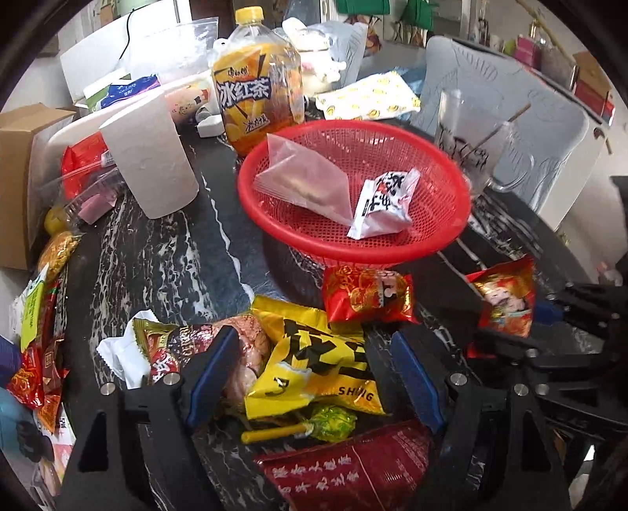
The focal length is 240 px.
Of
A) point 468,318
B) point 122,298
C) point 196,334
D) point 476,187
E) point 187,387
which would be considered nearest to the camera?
point 187,387

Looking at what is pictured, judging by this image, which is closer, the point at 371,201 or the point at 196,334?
the point at 196,334

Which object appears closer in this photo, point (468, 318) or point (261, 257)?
point (468, 318)

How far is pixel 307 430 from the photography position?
0.09 meters

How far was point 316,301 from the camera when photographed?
170 millimetres

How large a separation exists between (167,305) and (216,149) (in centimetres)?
25.3

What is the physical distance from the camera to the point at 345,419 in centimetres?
10.4

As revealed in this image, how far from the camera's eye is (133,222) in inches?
9.24

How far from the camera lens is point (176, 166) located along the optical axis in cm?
20.6

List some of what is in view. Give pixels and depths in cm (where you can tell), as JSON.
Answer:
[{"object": "clear bag", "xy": [302, 185]}, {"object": "paper roll", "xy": [151, 153], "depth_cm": 17.4}, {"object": "cardboard box", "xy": [16, 177]}, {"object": "table", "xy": [157, 256], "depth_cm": 20.1}, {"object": "tea bottle", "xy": [255, 98], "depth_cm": 21.0}, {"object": "glass mug", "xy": [475, 153]}]

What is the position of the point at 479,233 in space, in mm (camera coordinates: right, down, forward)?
(168, -33, 200)

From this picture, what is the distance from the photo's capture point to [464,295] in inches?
6.47

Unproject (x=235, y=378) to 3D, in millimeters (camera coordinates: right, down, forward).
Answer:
(-37, 53, 101)

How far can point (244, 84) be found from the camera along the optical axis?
19.6cm

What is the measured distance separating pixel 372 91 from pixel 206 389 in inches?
17.01

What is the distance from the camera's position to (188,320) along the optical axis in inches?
6.43

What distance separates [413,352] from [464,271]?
12.7 centimetres

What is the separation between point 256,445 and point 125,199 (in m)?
0.35
